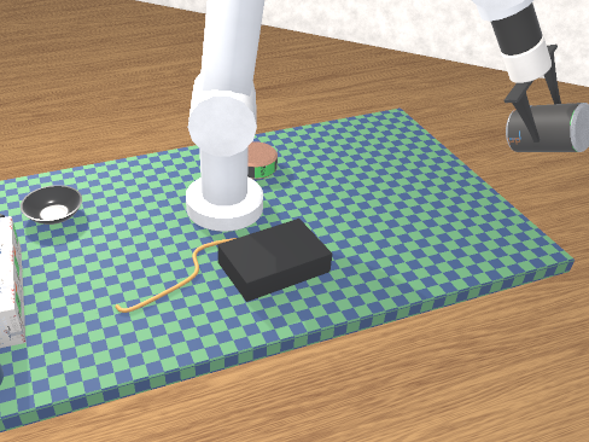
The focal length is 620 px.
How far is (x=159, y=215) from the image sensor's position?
107.2 centimetres

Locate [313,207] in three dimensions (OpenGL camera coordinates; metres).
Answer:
(0.032, 0.024, -1.116)

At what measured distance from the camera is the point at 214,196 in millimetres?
1036

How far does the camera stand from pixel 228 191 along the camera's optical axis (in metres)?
1.028

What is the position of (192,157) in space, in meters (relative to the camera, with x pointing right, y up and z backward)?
(-0.201, 0.124, -1.223)

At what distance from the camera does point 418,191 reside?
117.3 centimetres

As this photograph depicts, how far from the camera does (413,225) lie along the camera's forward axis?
109.2 cm

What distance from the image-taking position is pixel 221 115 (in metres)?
0.923

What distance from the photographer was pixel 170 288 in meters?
0.924

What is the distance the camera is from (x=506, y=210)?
44.89 inches

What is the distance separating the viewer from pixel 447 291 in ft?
3.167

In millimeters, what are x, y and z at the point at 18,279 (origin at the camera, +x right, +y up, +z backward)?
(-404, -85, -881)
